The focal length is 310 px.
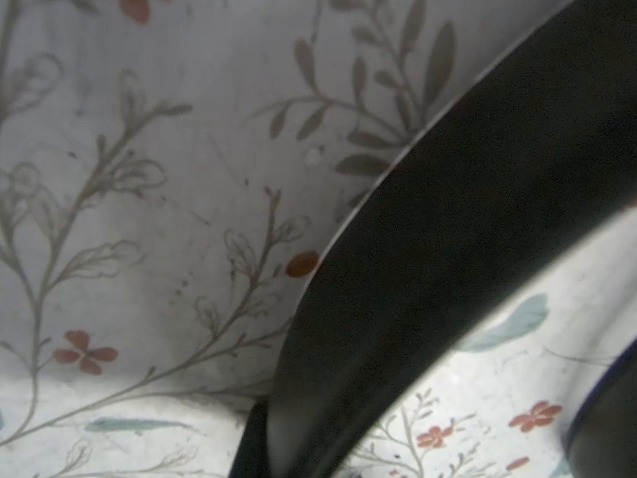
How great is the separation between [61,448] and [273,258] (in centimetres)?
8.8

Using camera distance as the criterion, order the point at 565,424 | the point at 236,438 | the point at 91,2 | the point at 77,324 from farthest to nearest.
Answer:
the point at 565,424, the point at 236,438, the point at 77,324, the point at 91,2

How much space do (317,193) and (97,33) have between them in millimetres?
44

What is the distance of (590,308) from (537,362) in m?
0.02

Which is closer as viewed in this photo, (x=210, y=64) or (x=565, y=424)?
(x=210, y=64)

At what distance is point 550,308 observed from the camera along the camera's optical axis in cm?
9.4

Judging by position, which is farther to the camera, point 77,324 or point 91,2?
point 77,324

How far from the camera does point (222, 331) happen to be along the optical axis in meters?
0.07

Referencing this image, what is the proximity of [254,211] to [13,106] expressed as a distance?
43mm

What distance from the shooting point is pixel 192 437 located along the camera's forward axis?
3.61 inches

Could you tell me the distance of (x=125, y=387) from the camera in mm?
77

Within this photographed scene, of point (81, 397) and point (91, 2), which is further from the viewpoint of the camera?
point (81, 397)

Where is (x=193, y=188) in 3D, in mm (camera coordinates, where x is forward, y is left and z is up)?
(57, 24, 9)

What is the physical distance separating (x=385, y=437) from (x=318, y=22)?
115 millimetres

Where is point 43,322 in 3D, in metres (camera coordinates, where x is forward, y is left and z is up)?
(0.063, 0.063, -0.018)

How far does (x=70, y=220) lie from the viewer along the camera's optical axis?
0.179 ft

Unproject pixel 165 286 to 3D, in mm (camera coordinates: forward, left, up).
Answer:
(66, 34, -10)

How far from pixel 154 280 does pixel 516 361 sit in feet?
0.34

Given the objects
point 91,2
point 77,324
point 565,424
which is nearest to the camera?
point 91,2

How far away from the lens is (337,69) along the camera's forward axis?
0.178ft

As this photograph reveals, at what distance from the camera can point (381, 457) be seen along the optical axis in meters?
0.12

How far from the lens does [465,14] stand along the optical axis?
0.06 m

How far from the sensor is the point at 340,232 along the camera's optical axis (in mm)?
69
